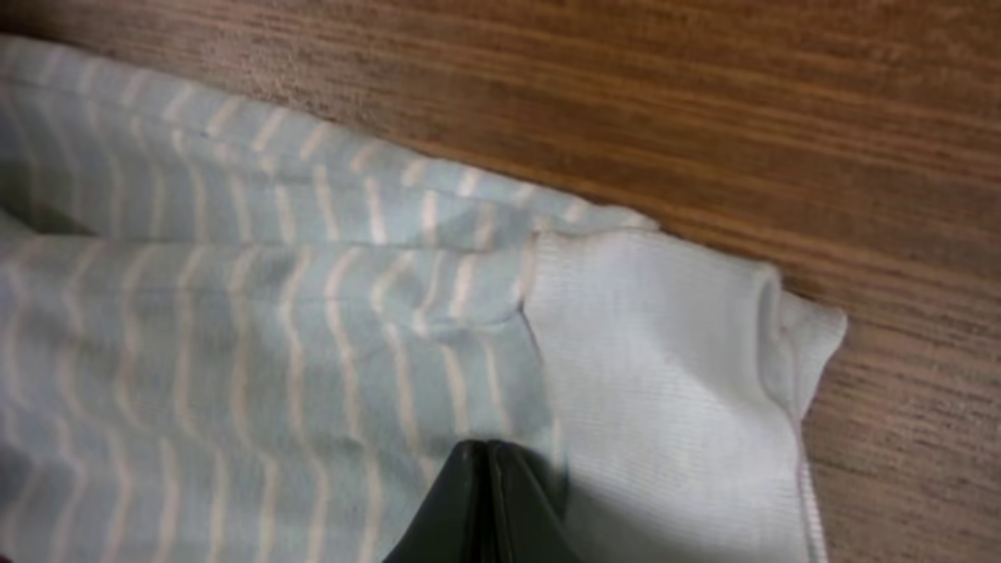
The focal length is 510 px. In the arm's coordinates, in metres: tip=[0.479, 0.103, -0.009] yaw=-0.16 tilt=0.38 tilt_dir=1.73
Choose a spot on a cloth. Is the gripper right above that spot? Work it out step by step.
Cloth: pixel (304, 297)
Going straight down, the gripper lands at: (495, 462)
Gap right in the picture: about -0.036 m
Gap up in the picture: about 0.032 m
Picture right, in the arm's axes = (cos(yaw), sin(yaw)) = (cos(-0.16), sin(-0.16)) = (0.987, -0.159)
Picture up, in the arm's axes = (-sin(yaw), cos(yaw)) = (0.159, 0.987)
Move = gap right * picture right + gap up * picture up = -0.036 * (0.987, -0.159) + 0.032 * (0.159, 0.987) = (-0.030, 0.037) m
Goal = tip + move = (0.479, 0.103) + (-0.030, 0.037) = (0.449, 0.140) m
Length of the move = sqrt((-0.030)^2 + 0.037^2) = 0.048 m
Lined up (within 0.02 m)? 0.048 >= 0.02, so no
